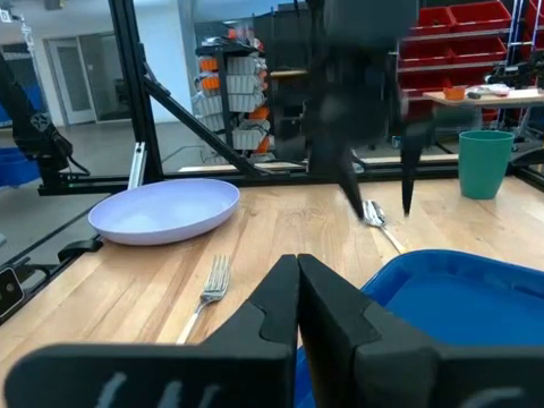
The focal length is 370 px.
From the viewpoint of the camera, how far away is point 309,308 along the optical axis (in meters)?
0.084

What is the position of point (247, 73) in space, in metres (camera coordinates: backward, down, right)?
(-2.415, -0.867, -0.163)

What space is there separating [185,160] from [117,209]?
3.004 m

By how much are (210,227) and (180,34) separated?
4.198 metres

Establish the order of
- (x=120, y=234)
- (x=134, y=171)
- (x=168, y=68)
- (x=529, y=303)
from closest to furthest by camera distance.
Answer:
(x=529, y=303) < (x=120, y=234) < (x=134, y=171) < (x=168, y=68)

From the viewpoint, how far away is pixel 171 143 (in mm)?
3711

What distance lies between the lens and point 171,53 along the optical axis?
411.2 centimetres

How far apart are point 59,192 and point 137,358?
844 millimetres

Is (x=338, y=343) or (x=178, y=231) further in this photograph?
(x=178, y=231)

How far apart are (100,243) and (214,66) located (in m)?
2.070

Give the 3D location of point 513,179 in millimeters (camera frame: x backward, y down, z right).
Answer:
(-646, -42, 421)

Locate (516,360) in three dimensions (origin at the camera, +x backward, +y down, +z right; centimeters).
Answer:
(-3.5, 1.5, 2.3)

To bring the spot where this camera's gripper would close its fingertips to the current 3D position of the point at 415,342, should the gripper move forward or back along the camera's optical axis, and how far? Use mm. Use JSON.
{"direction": "back", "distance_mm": 52}

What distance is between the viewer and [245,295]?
15.06 inches

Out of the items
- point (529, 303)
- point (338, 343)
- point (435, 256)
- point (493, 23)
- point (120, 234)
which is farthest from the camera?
point (493, 23)

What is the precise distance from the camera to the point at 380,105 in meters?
0.303

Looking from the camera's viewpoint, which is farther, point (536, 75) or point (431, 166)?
point (536, 75)

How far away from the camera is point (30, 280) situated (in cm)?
42.0

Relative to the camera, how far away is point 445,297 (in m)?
0.358

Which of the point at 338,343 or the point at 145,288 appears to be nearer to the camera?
the point at 338,343

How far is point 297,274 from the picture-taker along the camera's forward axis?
89 mm

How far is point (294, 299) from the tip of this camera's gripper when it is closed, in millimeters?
35

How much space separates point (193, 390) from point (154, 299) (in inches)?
14.85

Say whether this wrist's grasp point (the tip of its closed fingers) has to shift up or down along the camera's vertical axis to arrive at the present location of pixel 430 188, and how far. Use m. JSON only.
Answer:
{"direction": "up", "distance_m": 0.045}

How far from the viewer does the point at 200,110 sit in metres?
2.482

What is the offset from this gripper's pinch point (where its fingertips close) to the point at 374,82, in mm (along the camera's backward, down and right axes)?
(-181, -115, 74)

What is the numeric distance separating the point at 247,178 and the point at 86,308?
40.5cm
